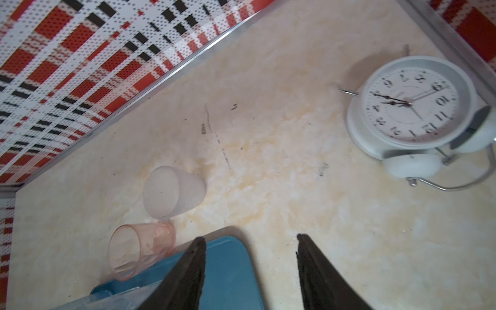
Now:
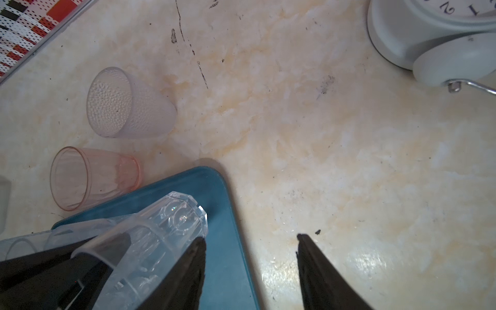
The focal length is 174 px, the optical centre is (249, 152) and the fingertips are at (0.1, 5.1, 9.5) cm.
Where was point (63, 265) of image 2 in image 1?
out of view
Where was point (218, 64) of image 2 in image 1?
[238, 151]
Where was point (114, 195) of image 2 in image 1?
[153, 262]
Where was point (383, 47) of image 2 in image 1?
[360, 145]
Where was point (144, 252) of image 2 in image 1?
out of view
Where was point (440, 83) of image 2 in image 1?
[403, 177]
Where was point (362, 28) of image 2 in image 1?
[344, 129]
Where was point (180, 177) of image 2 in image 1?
[209, 243]
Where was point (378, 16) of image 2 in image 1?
[352, 124]
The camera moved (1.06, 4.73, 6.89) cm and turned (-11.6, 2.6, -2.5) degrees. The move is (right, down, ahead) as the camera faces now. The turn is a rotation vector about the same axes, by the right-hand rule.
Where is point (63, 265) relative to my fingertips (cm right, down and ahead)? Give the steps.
In image 1: out of view, so can't triangulate
Estimated depth ~ 12.4 cm
Right of the camera ~ -13.3 cm
Down from the camera ~ 7.5 cm
Offset = (right, down, depth) - fingertips = (-13.3, 7.5, 12.4) - (0.1, 5.1, 9.5) = (-13.4, 2.4, 2.9) cm
Would closing now pinch that exact spot? no
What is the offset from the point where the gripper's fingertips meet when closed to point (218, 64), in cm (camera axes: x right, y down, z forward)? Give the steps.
In image 1: (238, 151)
Lens distortion: small, but non-square pixels can throw off triangulation
Estimated depth ~ 24.4 cm
Right of the camera ~ -4.3 cm
Down from the camera ~ -11.5 cm
Offset = (right, down, depth) - fingertips = (-4.3, -11.5, 24.4) - (0.1, 5.1, 9.5) = (-4.4, -16.6, 14.9) cm
Would closing now pinch that exact spot? no
